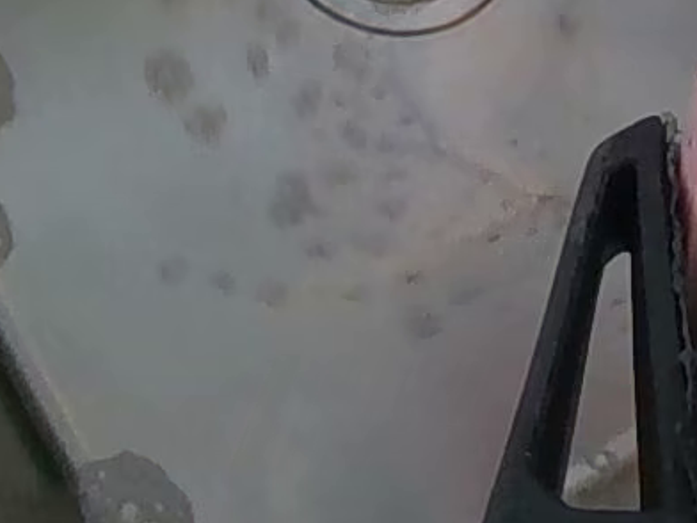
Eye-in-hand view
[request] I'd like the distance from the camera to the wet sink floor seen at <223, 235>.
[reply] 51.3 centimetres
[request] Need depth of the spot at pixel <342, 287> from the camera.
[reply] 51.0 centimetres
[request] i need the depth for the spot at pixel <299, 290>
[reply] 51.0 centimetres
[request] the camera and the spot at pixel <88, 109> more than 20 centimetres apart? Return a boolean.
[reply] true
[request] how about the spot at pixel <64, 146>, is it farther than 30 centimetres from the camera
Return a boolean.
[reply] true
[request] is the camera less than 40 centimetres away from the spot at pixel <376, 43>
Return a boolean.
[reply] false
